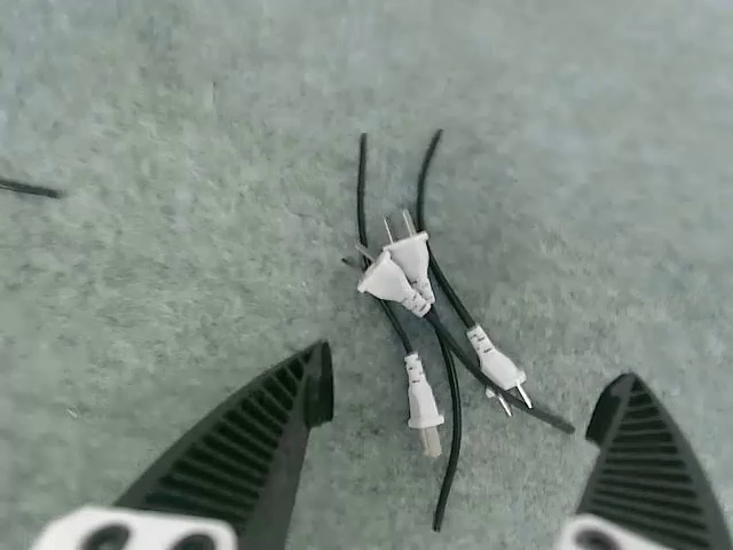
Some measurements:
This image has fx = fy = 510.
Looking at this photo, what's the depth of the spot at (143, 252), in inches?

Roughly 10.0 in.

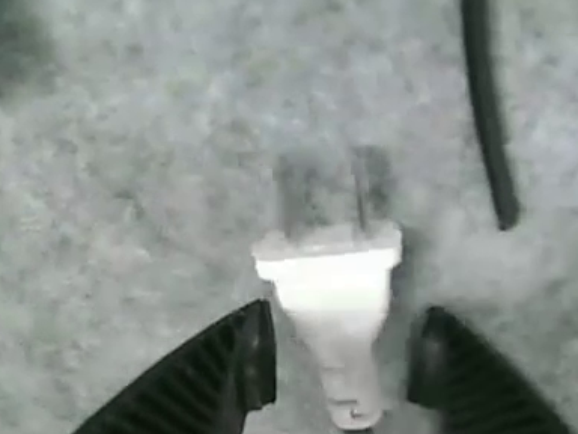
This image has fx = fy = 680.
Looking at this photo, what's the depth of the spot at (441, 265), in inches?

Roughly 5.0 in.

